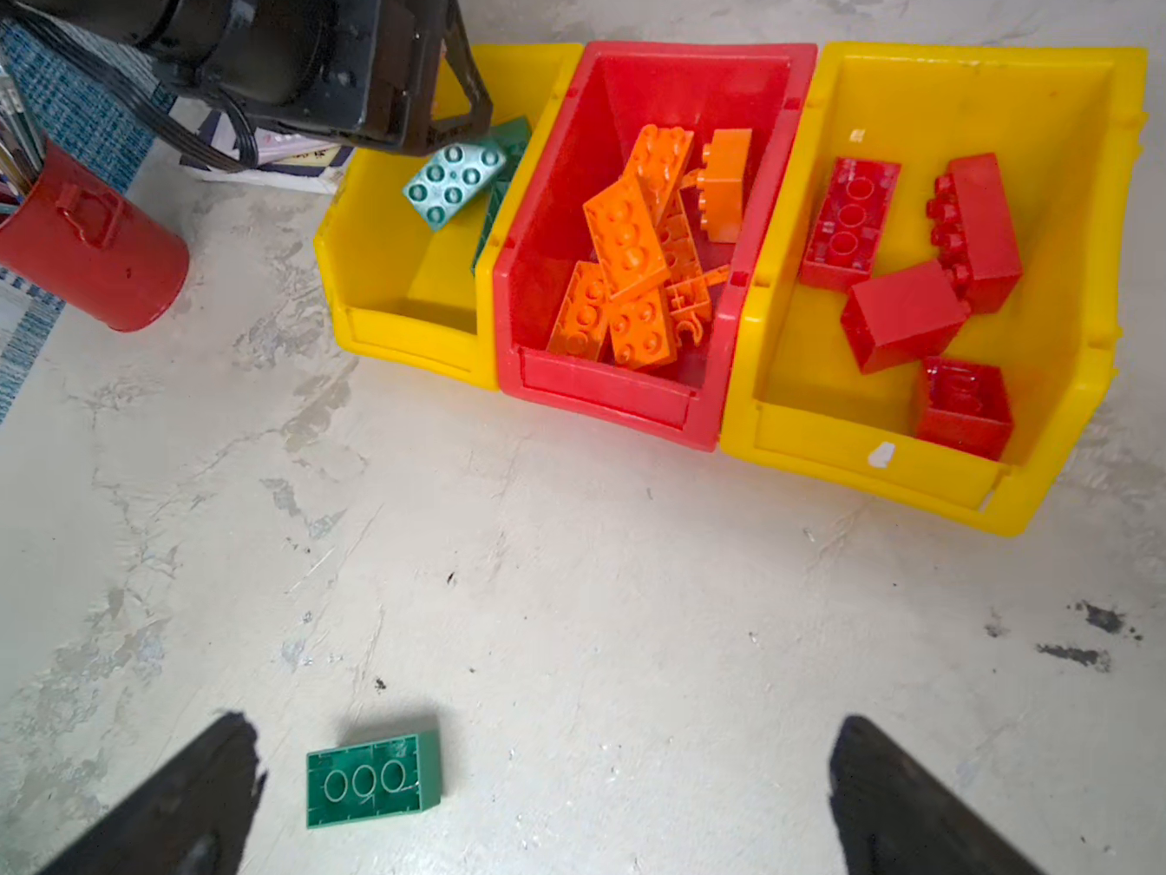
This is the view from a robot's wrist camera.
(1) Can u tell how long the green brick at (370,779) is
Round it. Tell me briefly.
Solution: About 7cm.
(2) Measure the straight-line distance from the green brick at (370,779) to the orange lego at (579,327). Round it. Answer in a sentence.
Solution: That's roughly 25cm.
